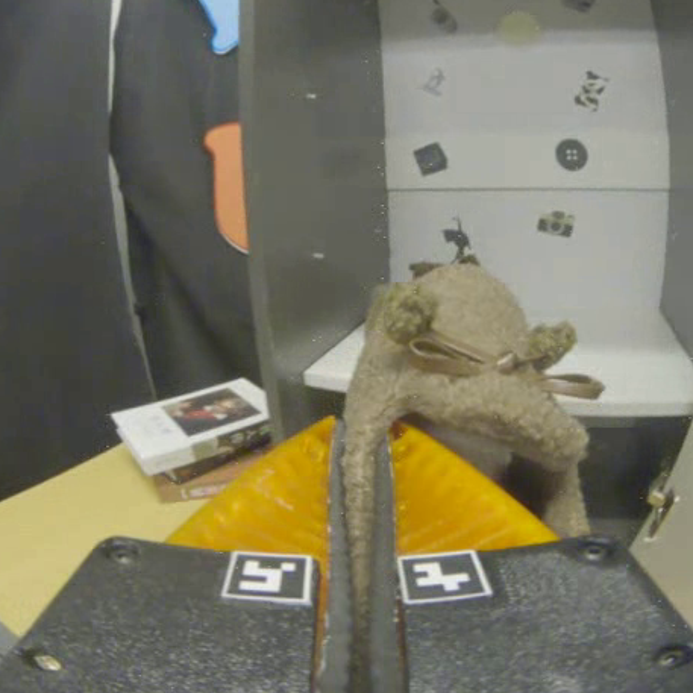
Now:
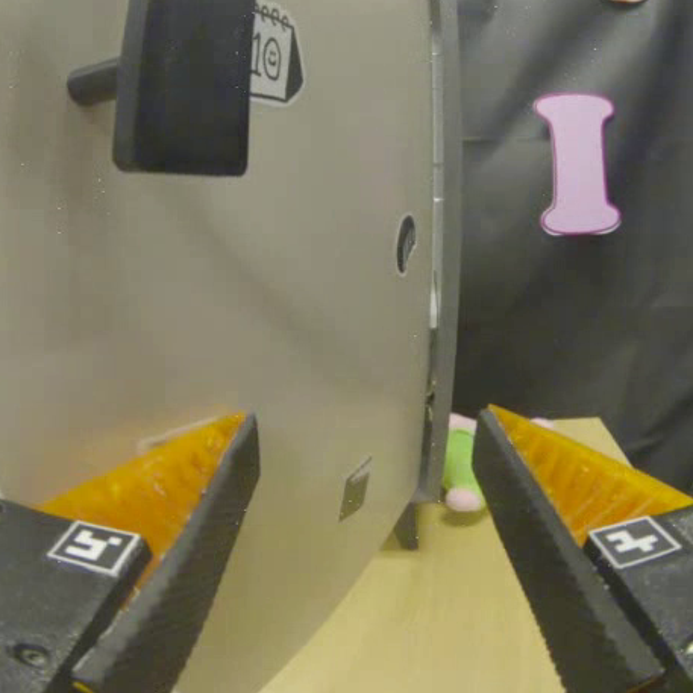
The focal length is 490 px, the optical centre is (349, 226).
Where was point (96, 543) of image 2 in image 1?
on the gripper
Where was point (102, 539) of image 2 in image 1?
on the gripper
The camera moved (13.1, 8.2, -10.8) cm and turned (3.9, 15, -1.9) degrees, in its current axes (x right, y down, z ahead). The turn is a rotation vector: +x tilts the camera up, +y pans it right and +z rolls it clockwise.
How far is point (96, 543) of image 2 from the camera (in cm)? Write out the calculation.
Match in image 1: it moves with the camera, so can't triangulate
Depth by eye ≈ 6.2 cm
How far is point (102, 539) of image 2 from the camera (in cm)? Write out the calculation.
Match in image 1: it moves with the camera, so can't triangulate
Depth by eye ≈ 6.4 cm
